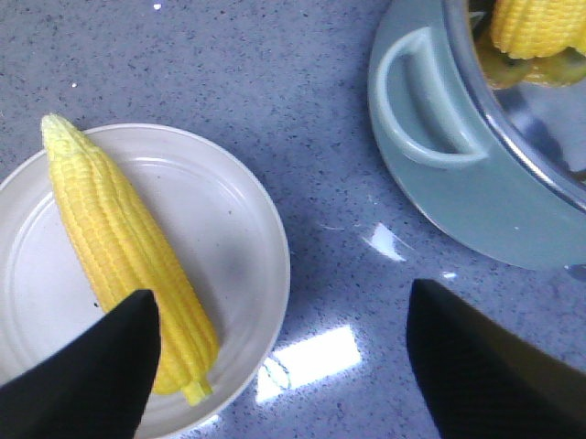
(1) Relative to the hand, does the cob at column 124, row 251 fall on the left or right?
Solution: Left.
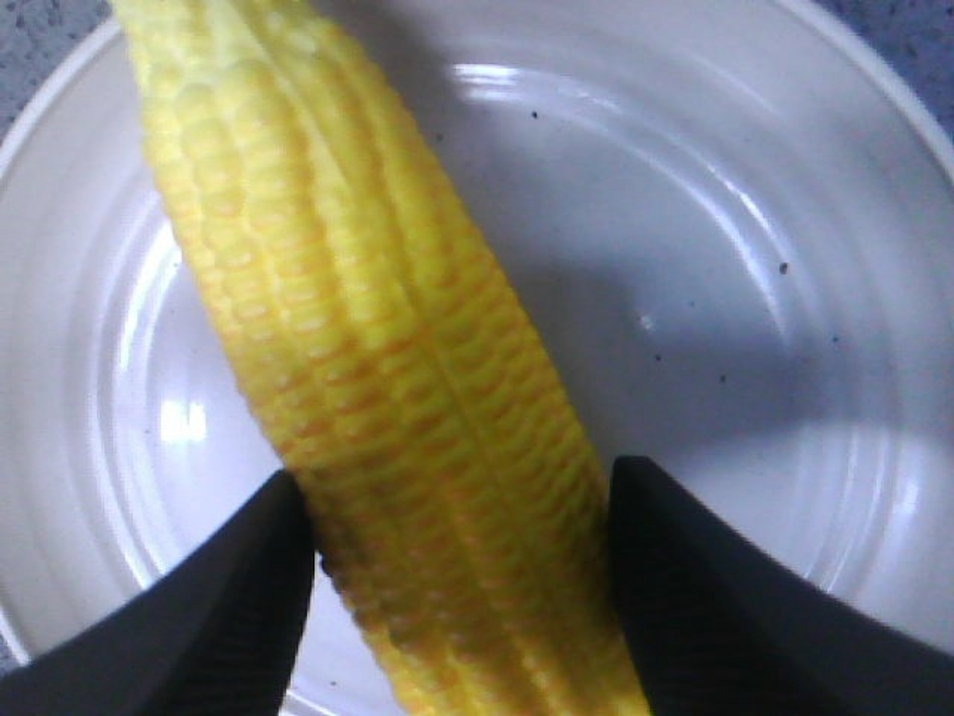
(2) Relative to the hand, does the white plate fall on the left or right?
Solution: Right.
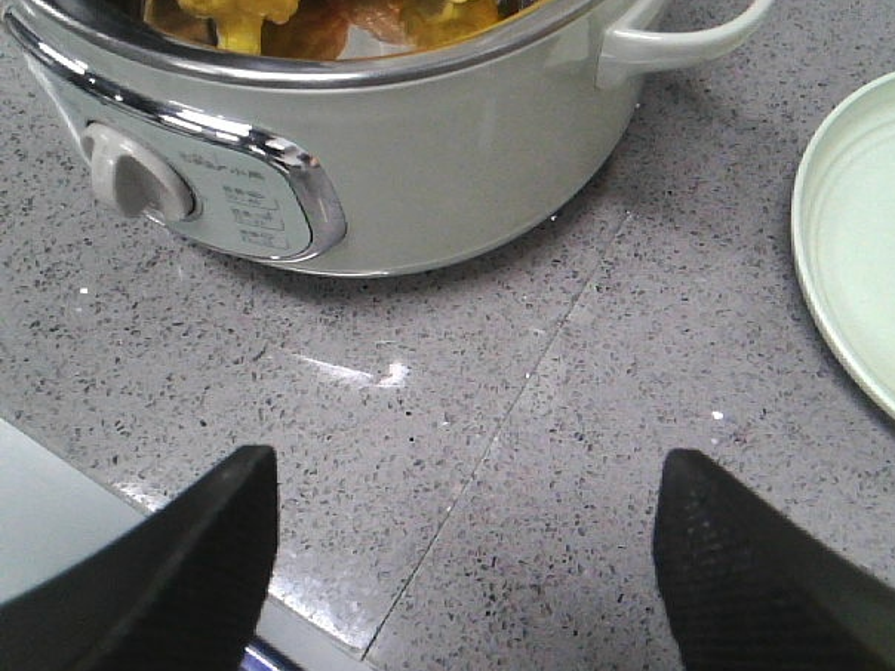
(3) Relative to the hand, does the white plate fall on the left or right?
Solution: Right.
